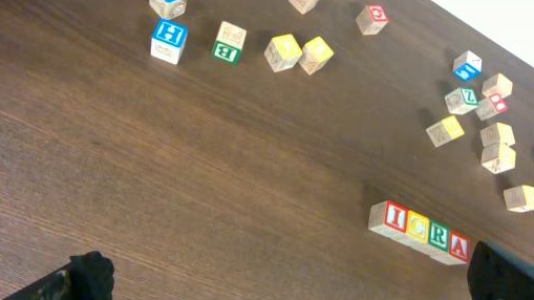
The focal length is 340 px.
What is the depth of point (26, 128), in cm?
29.8
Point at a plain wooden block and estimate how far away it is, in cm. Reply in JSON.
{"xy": [521, 195], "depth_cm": 48.0}
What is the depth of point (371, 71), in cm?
49.0
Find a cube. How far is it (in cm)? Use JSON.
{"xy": [371, 20], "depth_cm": 49.8}
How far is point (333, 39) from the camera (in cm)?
48.4
